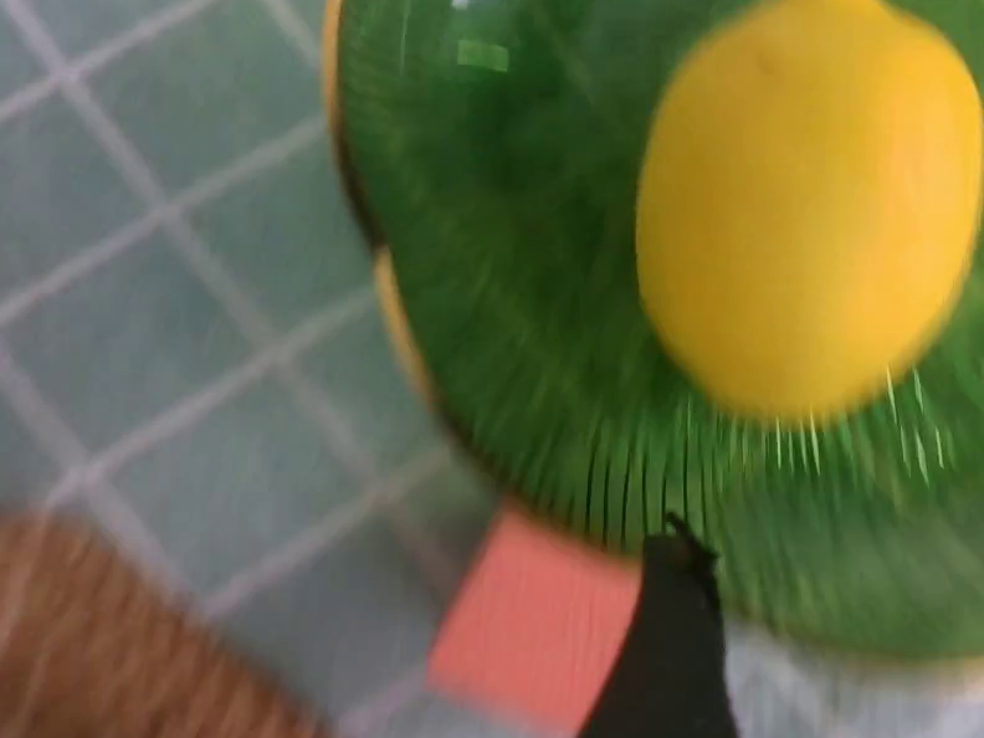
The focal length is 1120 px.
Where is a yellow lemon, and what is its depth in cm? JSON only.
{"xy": [811, 182], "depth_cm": 19.4}
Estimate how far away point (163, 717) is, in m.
0.20
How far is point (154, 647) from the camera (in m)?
0.21
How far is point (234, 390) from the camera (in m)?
0.25
